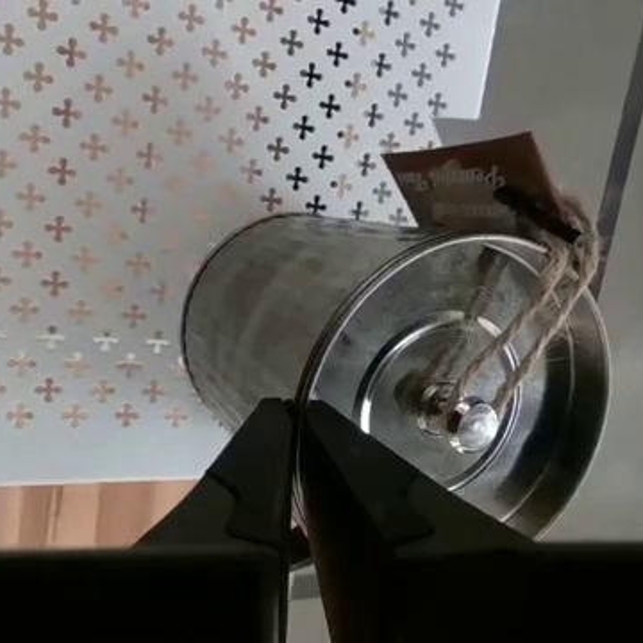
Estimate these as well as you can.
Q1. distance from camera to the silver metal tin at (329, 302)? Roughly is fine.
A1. Estimated at 12 cm.

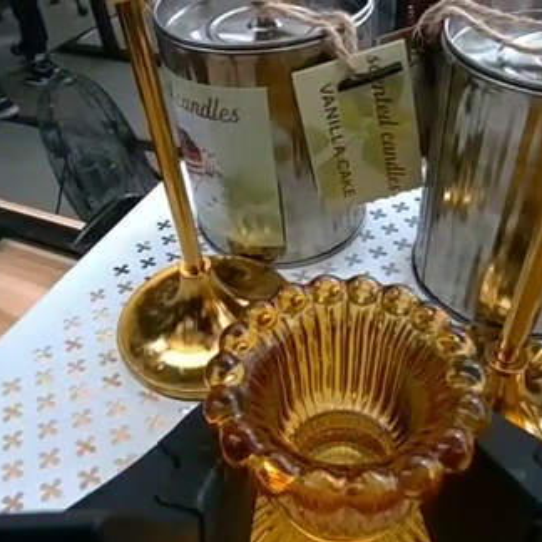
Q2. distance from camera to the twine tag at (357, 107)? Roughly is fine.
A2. Estimated at 17 cm.

